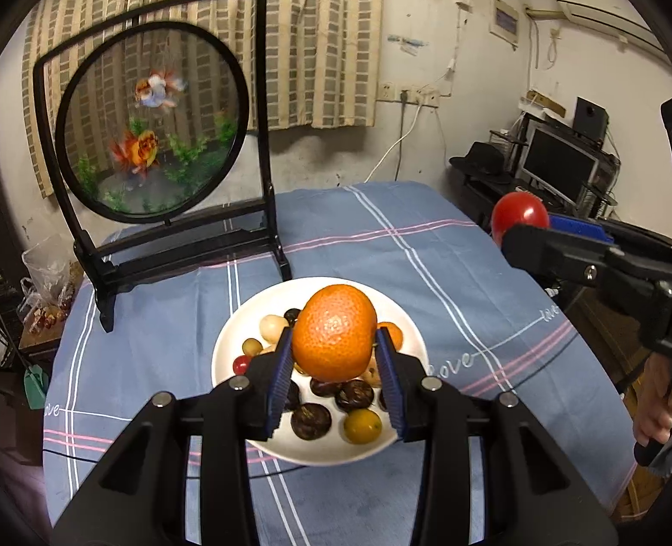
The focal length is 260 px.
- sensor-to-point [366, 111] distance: 32.8 inches
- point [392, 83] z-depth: 35.4 inches
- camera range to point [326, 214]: 21.6 inches
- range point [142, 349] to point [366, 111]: 38.2 inches
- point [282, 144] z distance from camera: 37.5 inches
